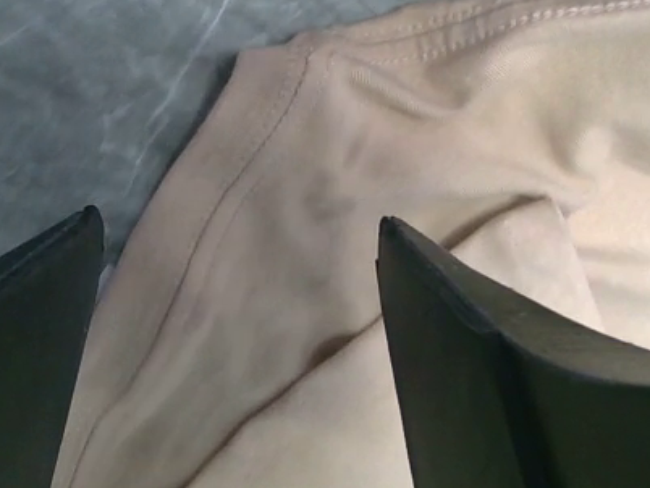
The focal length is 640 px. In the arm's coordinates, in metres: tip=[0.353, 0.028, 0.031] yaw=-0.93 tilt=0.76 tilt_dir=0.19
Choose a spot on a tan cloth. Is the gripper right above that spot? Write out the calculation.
Tan cloth: pixel (579, 136)
Going straight down, the gripper lands at: (212, 205)
Error right in the picture ≈ 0.106 m
Error up in the picture ≈ 0.015 m
Picture right, in the arm's axes = (cos(yaw), sin(yaw)) = (cos(-0.93), sin(-0.93)) = (0.598, -0.802)
Picture up, in the arm's axes = (-sin(yaw), cos(yaw)) = (0.802, 0.598)
Move = error right · picture right + error up · picture up = 0.106 · (0.598, -0.802) + 0.015 · (0.802, 0.598) = (0.075, -0.076) m
Target = tip + move = (0.353, 0.028) + (0.075, -0.076) = (0.428, -0.048) m
Length of the move = √(0.075² + (-0.076)²) = 0.107 m
Lined up (within 0.02 m)? 0.107 ≥ 0.02, so no
